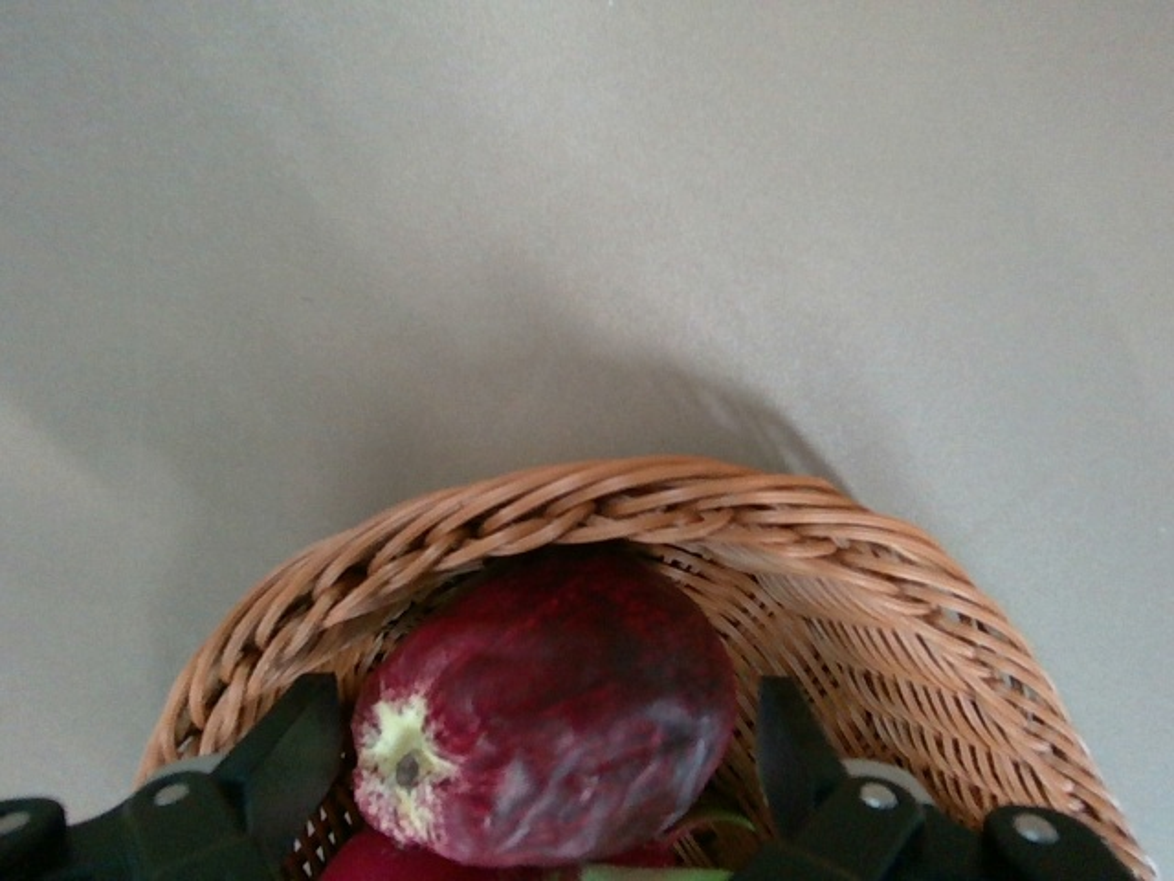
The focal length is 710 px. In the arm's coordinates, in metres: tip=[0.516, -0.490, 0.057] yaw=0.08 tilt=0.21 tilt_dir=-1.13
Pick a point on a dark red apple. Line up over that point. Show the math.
Dark red apple: at (547, 720)
Spot straight below the gripper: (548, 717)
Offset right in the image ≈ 0.000 m
Offset up in the image ≈ 0.014 m
Image right, in the arm's axes = (cos(yaw), sin(yaw)) = (cos(0.08), sin(0.08)) = (0.997, 0.080)
Image up, in the arm's axes = (-sin(yaw), cos(yaw)) = (-0.080, 0.997)
Move = offset right · image right + offset up · image up = 0.000 · (0.997, 0.080) + 0.014 · (-0.080, 0.997) = (-0.001, 0.014) m
New position = tip + move = (0.516, -0.490) + (-0.001, 0.014) = (0.515, -0.476) m
Length of the move = √((-0.001)² + 0.014²) = 0.014 m
Lined up before moving (within 0.02 m)? 0.014 < 0.02, so yes
